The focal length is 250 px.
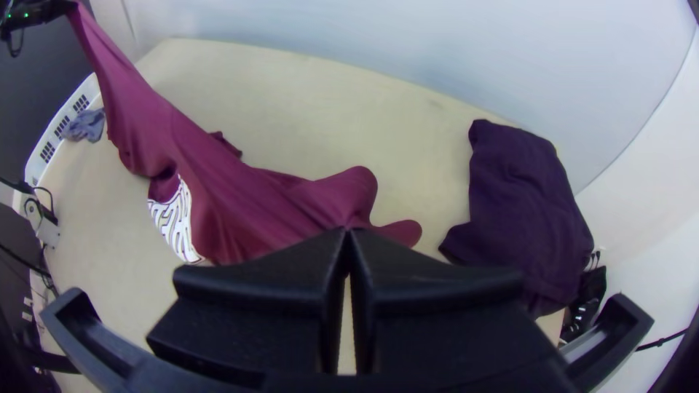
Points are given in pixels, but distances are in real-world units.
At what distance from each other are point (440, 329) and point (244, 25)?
72.1 centimetres

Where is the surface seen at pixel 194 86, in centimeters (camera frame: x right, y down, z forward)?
(-34.5, -17.7, 45.5)

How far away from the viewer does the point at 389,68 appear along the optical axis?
20.95 inches

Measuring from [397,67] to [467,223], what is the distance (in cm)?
37.8

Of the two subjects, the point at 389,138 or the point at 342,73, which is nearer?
the point at 389,138

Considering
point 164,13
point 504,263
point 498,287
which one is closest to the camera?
point 498,287

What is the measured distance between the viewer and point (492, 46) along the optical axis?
39.5 centimetres

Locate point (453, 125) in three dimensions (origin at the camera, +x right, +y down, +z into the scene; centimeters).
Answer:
(18.3, -7.3, 41.5)

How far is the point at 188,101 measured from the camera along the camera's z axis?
0.428 m

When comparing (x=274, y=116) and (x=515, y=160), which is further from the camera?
(x=274, y=116)

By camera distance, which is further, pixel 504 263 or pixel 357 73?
pixel 357 73

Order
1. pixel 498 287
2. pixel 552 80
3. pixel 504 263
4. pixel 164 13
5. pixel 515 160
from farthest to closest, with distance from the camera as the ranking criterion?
pixel 164 13 > pixel 552 80 > pixel 515 160 > pixel 504 263 > pixel 498 287

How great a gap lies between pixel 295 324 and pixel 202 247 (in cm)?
19.9

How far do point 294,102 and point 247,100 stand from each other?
0.305ft

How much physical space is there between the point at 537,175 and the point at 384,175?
0.249 meters

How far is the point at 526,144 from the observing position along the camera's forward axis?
0.339 meters

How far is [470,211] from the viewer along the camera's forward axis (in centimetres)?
31.3

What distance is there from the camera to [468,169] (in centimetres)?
36.4

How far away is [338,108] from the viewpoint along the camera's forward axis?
422mm

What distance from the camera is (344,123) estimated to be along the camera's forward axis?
40.3 cm

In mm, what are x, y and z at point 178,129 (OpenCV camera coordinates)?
(-182, -39, 219)

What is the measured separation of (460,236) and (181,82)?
0.631 m

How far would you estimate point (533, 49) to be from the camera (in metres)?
0.355
